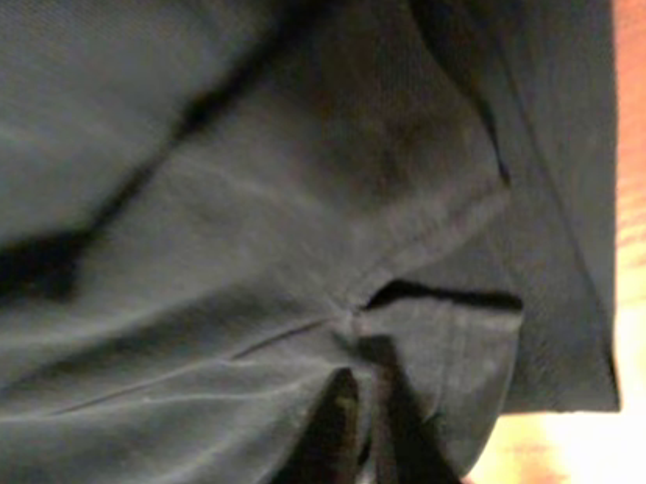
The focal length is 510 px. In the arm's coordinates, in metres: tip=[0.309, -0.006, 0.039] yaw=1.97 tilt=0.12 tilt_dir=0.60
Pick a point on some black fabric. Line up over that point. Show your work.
Black fabric: at (144, 247)
Spot straight below the gripper: (363, 248)
Offset right in the picture ~ -0.060 m
Offset up in the picture ~ 0.001 m
Picture right, in the arm's axes = (cos(yaw), sin(yaw)) = (cos(1.97), sin(1.97)) = (-0.389, 0.921)
Picture up, in the arm's axes = (-sin(yaw), cos(yaw)) = (-0.921, -0.389)
Move = offset right * picture right + offset up * picture up = -0.060 * (-0.389, 0.921) + 0.001 * (-0.921, -0.389) = (0.022, -0.056) m
Target = tip + move = (0.309, -0.006) + (0.022, -0.056) = (0.331, -0.062) m
Distance to move = sqrt(0.022**2 + (-0.056)**2) = 0.060 m
Lined up already (within 0.02 m)? 0.060 >= 0.02, so no
